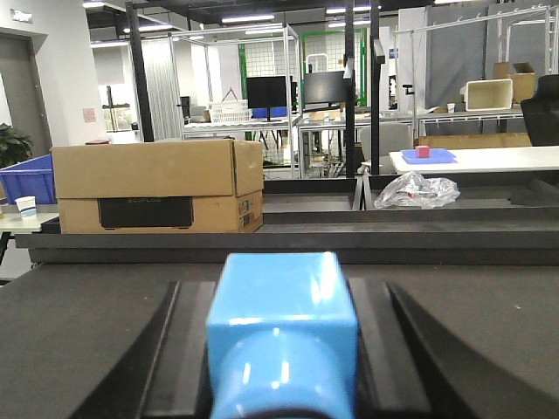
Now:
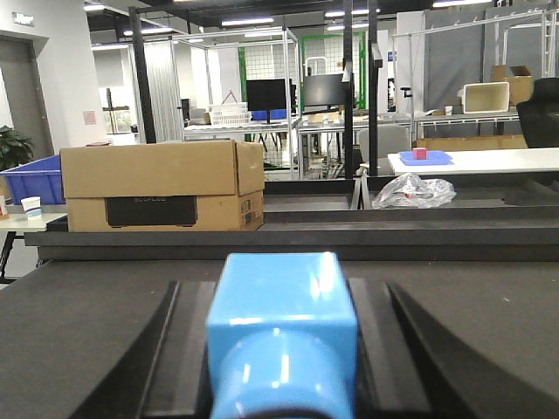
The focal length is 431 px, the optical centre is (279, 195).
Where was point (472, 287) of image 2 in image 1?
[480, 293]
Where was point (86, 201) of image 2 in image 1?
[78, 201]
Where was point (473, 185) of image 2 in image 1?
[477, 184]
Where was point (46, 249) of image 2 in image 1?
[38, 251]
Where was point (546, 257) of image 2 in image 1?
[556, 260]
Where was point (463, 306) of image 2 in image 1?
[471, 314]
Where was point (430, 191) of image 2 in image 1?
[433, 191]
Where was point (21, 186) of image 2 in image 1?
[16, 185]
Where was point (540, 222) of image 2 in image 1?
[548, 223]
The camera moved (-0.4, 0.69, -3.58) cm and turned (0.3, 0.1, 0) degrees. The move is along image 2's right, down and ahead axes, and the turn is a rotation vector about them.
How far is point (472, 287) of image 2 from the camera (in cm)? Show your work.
In image 1: (480, 293)
Lens distortion: small
Without the rotation = (480, 293) rotated by (-0.3, -0.1, 0) degrees = (479, 295)
Parallax in y = 295 - 287 = 8 px, too small to triangulate
Depth ≈ 82.0 cm
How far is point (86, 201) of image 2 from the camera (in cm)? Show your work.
In image 1: (78, 201)
Lens distortion: small
Without the rotation = (78, 201) rotated by (-0.3, -0.1, 0) degrees = (77, 203)
Parallax in x = 77 - 86 = -9 px, too small to triangulate
Depth ≈ 108.2 cm
